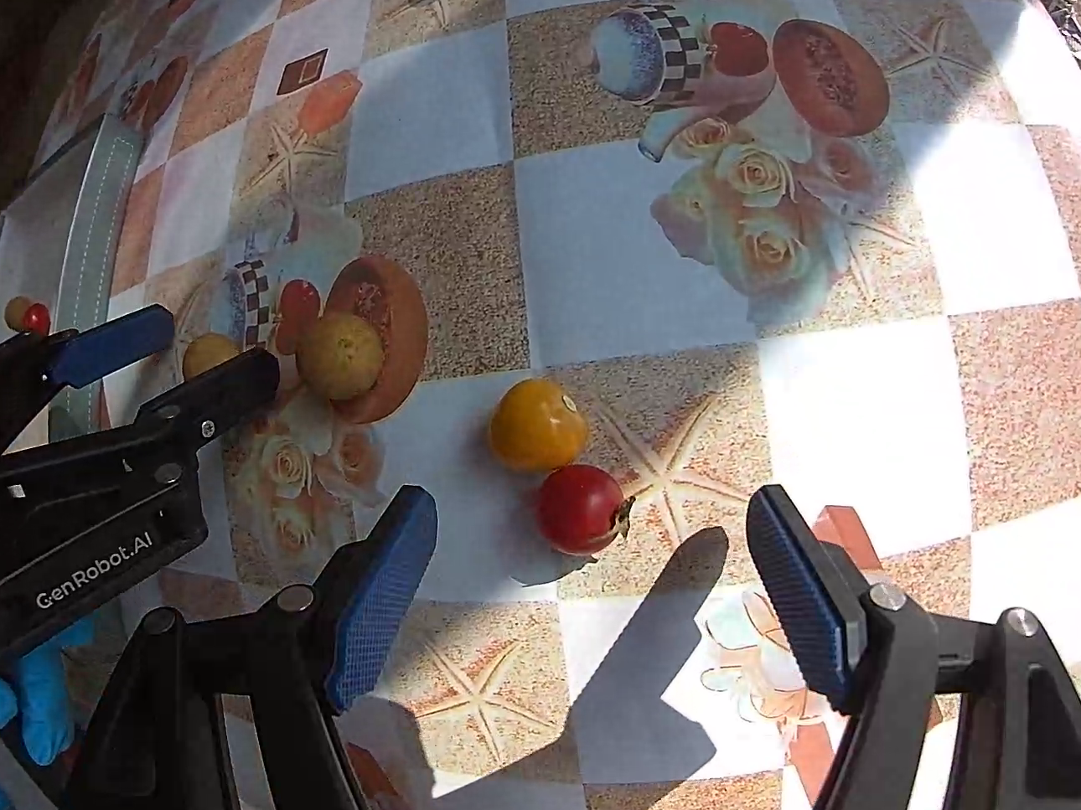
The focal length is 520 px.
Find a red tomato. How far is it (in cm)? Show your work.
Location: (579, 507)
Edge pixels: (547, 475), (611, 543)
Apparent size = √((611 - 547)² + (543 - 475)²) = 93 px
Actual size ≈ 2.3 cm
Distance from the camera = focal length × actual size / apparent size = 520 × 2.3 / 93 = 12.9 cm
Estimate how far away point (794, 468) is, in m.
0.130
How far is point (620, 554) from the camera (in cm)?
13.3
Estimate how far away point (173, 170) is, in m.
0.182
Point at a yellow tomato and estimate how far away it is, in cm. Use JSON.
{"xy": [536, 422], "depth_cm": 12.3}
